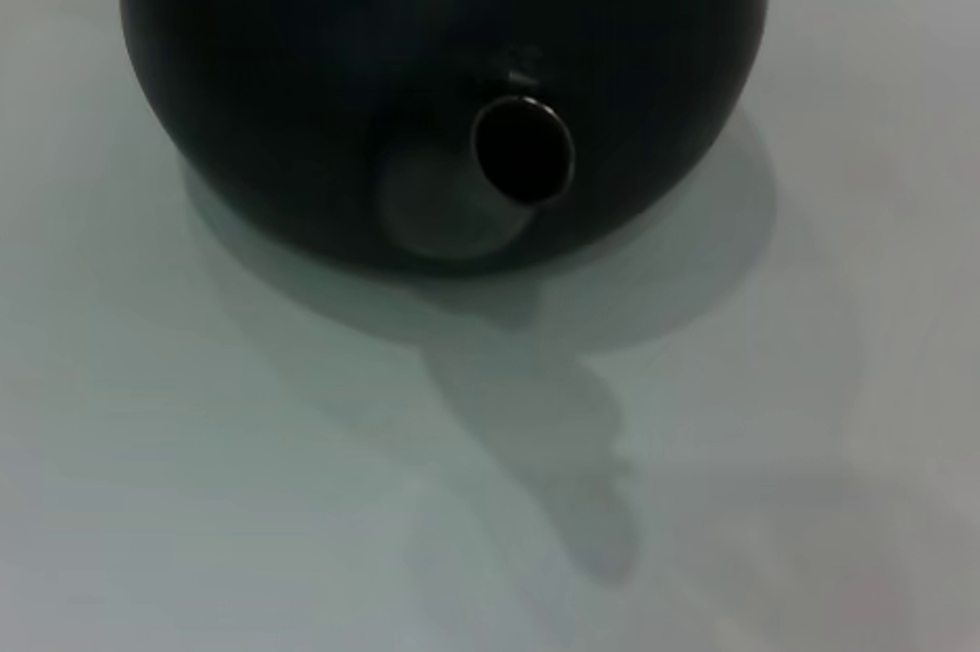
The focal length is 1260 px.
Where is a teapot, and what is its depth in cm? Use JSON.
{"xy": [433, 57], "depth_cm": 21.0}
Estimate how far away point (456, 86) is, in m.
0.208
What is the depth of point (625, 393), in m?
0.261
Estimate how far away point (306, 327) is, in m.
0.268
